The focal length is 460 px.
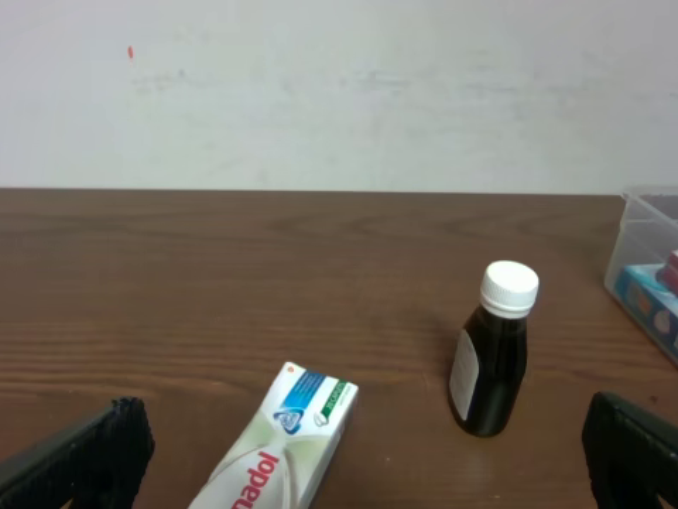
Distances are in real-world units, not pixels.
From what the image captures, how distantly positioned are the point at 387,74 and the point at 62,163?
0.429 meters

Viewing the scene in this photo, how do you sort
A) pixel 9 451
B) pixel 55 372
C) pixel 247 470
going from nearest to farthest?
1. pixel 247 470
2. pixel 9 451
3. pixel 55 372

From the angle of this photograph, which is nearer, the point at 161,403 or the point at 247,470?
the point at 247,470

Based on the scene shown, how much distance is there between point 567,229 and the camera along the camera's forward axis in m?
0.544

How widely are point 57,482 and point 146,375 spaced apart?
0.287 metres

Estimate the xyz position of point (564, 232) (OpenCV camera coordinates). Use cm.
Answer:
(27.2, -2.6, 54.0)

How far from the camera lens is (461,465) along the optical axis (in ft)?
0.901

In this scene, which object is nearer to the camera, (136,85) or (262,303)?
(262,303)

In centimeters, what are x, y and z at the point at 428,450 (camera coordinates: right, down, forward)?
(5.6, 12.2, 28.3)

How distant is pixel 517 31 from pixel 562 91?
3.83 inches

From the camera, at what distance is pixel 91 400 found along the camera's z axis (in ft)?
1.031

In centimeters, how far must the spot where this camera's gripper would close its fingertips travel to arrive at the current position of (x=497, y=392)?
20.2

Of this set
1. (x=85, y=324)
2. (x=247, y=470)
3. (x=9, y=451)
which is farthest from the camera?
(x=85, y=324)

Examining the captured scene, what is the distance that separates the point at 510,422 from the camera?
30.1cm

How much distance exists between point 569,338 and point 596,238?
0.208 meters

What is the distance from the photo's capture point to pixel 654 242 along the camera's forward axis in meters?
0.360

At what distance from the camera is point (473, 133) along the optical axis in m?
0.586

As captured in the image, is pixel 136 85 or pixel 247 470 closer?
pixel 247 470

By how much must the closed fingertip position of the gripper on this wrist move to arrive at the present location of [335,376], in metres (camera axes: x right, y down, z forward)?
(-0.005, 0.056, 0.242)

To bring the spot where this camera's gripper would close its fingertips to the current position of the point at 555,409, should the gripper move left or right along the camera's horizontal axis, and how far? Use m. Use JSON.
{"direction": "right", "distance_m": 0.148}

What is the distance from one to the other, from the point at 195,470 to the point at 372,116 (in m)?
0.444

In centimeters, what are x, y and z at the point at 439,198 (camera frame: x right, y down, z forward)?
(13.7, -7.5, 61.4)

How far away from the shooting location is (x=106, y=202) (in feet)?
1.917

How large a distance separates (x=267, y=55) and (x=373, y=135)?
0.157 metres

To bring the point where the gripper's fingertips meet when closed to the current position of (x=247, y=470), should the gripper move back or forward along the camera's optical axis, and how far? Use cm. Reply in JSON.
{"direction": "forward", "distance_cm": 14.0}

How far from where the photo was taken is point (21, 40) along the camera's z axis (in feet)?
1.728

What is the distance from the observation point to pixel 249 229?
528 mm
